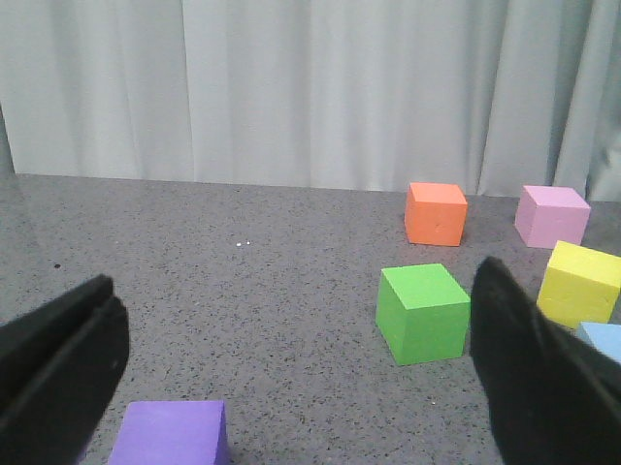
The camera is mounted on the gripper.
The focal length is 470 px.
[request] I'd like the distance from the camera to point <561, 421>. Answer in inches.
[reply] Depth: 2.9 in.
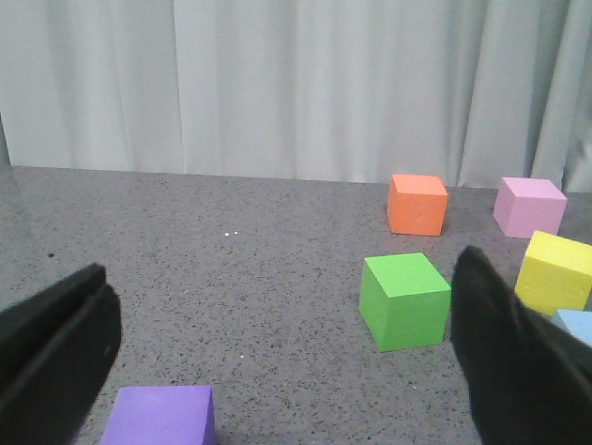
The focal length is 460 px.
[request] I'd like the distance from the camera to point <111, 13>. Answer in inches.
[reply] Depth: 25.6 in.
